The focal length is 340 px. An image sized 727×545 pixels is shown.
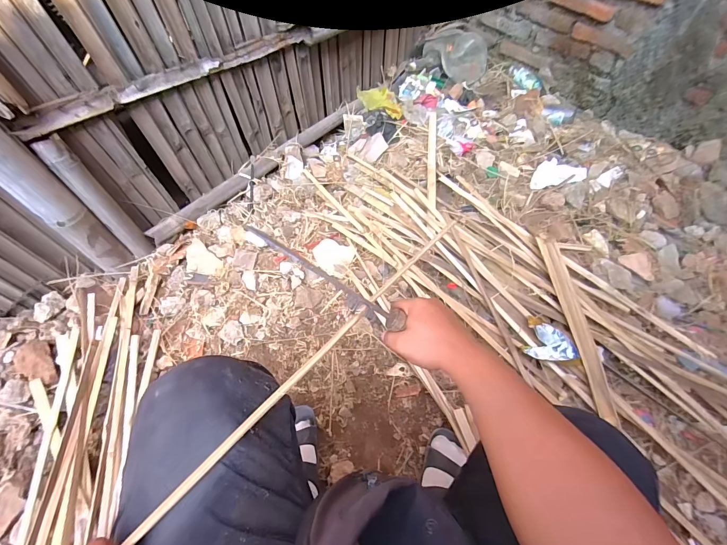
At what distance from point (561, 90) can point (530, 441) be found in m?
1.405

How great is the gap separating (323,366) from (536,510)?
22.03 inches

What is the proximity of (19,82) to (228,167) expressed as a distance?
1.441 feet

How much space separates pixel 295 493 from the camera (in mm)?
370

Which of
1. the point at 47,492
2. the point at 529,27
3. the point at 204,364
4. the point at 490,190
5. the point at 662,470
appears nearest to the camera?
the point at 204,364

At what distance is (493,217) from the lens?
0.956 m

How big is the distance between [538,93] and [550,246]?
73.6 centimetres

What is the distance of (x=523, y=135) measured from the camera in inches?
45.83

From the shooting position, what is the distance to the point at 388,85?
1.271 m

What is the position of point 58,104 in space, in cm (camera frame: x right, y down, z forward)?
(-56.8, -31.3, 62.4)

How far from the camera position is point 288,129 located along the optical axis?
106.4cm

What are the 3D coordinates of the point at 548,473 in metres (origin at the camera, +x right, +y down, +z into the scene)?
(0.155, 0.168, 0.280)

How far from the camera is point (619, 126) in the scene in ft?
3.929

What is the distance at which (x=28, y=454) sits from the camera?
2.165 ft

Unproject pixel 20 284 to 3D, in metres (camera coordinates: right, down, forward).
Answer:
(-0.775, 0.028, 0.759)

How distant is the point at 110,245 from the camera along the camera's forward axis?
0.780 meters

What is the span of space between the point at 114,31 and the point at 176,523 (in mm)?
816

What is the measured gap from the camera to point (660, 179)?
1.050m

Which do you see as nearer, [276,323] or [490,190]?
[276,323]

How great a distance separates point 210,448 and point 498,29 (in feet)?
5.343

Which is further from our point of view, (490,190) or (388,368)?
(490,190)

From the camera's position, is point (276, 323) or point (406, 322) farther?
point (276, 323)

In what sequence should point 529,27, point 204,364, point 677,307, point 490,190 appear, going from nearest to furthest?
point 204,364, point 677,307, point 490,190, point 529,27
